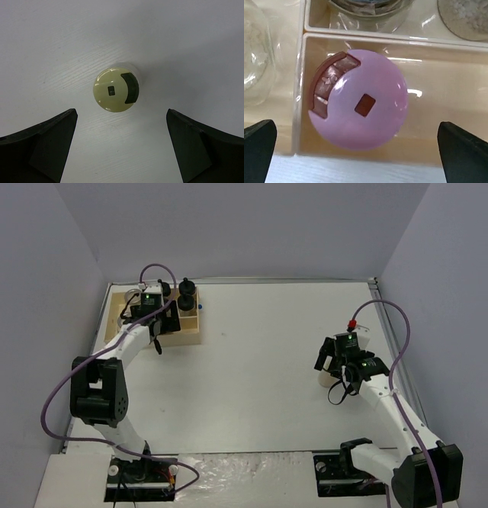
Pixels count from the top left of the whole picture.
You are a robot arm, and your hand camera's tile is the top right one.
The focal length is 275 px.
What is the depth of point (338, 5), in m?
0.142
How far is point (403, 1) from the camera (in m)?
0.133
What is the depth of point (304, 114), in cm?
16.8
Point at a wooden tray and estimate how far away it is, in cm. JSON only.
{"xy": [429, 151], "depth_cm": 20.6}
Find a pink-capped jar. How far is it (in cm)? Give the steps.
Pixel: (359, 109)
Endpoints: (308, 100), (407, 100)
Size in the image = 407 - 308 = 99 px
Actual size ~ 4.5 cm
Distance = focal length * actual size / size in the image = 275 * 4.5 / 99 = 12.5 cm
